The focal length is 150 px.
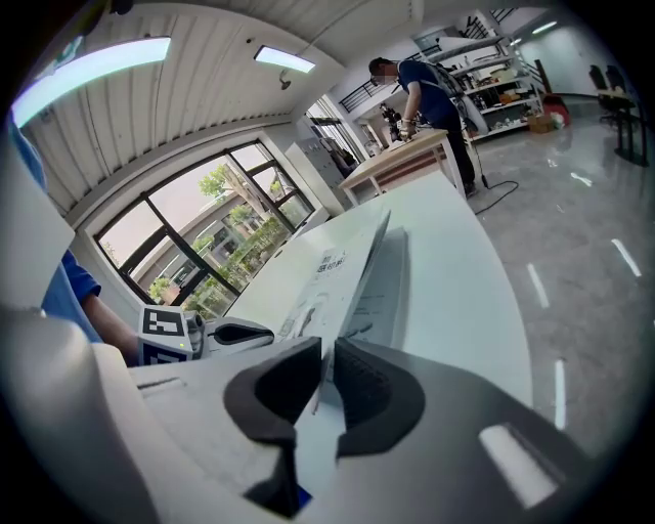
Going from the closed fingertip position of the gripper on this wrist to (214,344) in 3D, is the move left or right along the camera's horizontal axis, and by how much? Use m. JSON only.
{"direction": "left", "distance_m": 0.158}

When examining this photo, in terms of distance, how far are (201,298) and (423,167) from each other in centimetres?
456.4

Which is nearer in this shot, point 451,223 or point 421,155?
point 451,223

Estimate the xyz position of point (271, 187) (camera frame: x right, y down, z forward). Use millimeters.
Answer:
(-1248, -1585, 3038)

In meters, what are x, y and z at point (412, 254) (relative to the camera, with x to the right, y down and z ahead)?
(0.115, -0.010, 0.200)

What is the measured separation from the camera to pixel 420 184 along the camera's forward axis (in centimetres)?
34.0

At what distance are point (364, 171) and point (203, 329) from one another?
1.39 metres

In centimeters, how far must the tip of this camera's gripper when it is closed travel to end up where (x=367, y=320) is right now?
7.8

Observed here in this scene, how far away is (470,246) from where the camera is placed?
0.480 ft

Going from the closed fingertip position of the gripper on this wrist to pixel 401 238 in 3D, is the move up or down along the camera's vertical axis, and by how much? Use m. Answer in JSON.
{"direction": "up", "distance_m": 0.089}

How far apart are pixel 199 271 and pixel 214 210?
1.06 metres

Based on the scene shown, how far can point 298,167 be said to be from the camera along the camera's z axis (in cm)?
306.7

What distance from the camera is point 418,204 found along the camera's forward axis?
11.10 inches

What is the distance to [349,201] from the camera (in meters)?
3.69

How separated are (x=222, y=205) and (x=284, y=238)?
1.33 metres

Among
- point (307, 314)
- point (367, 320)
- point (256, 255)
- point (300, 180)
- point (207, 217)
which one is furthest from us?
point (300, 180)

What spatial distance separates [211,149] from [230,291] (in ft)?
8.09

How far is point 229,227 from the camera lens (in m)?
2.34

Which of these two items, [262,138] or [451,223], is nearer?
[451,223]

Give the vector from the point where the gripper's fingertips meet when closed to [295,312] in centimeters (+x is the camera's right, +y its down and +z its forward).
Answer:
(-5.2, 3.4, 14.6)

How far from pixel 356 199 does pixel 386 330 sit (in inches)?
59.87

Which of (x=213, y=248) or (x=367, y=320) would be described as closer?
(x=367, y=320)

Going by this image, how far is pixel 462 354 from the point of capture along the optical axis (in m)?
0.09

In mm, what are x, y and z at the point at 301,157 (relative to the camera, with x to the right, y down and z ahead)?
(-595, -2188, 2865)

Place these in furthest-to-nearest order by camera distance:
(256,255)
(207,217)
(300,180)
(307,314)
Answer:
(300,180) → (256,255) → (207,217) → (307,314)

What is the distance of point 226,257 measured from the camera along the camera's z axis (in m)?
2.24

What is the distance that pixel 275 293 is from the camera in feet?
1.29
